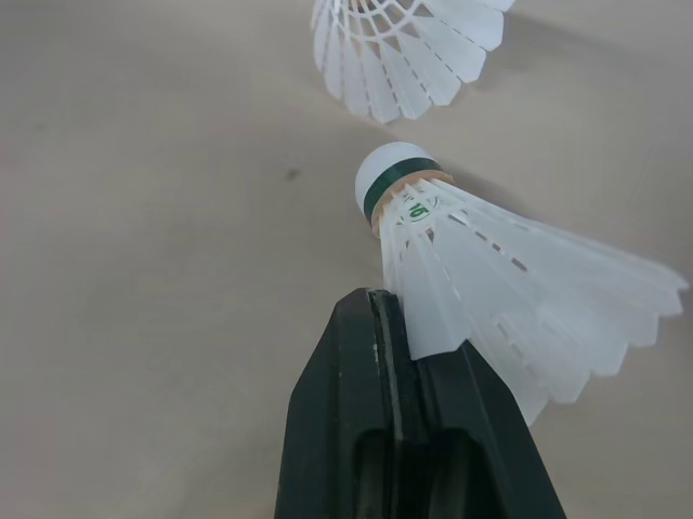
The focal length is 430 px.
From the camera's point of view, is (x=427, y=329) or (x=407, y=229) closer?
(x=427, y=329)

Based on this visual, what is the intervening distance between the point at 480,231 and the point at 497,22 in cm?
8.7

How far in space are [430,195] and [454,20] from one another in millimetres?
79

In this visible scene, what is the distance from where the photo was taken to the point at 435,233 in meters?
0.10

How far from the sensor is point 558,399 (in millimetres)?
94

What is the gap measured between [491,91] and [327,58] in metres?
0.06

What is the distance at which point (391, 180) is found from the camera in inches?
4.41

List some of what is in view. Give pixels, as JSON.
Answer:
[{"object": "held shuttlecock", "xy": [509, 292]}]

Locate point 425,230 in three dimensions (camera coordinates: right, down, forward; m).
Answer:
(0.018, -0.007, 0.103)

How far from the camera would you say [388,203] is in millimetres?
113

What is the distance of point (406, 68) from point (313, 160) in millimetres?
50

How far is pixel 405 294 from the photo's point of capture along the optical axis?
0.277ft

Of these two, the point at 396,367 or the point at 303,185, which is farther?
the point at 303,185

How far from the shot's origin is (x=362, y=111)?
0.497ft

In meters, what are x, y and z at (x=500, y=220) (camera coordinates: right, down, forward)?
(0.038, -0.010, 0.106)

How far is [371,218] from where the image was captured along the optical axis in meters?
0.12

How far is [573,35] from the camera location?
0.17 metres

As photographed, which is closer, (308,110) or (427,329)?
(427,329)
